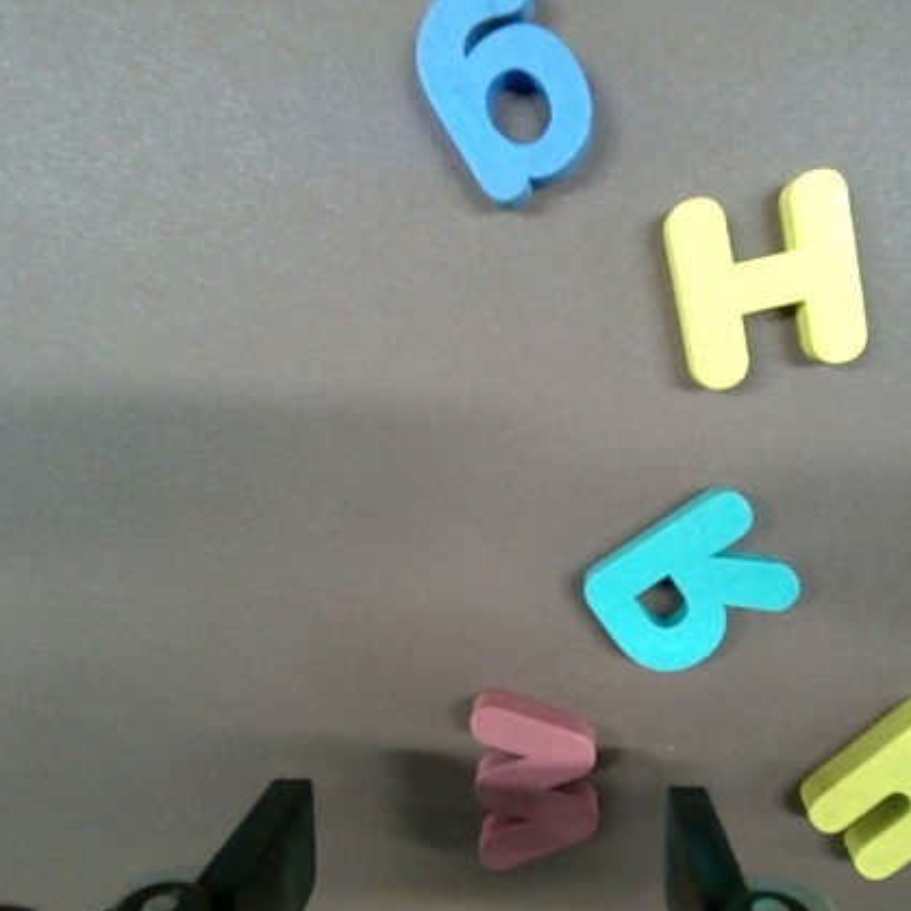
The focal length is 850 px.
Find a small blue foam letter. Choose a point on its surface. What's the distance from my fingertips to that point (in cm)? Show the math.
Where the fingertips would meet: pixel (488, 845), depth ≈ 16.4 cm
Small blue foam letter: pixel (479, 48), depth ≈ 13.5 cm
Forward = object depth − fingertip depth = 13.5 − 16.4 = -2.9 cm
Right of the fingertips ≈ 0.0 cm
Down from the fingertips ≈ -13.9 cm
Straight-line distance = √(forward² + right² + down²) = √((-2.9)² + 0.0² + (-13.9)²) = 14.2 cm
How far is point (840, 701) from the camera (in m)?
0.166
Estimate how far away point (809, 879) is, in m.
0.176
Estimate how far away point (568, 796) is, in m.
0.166
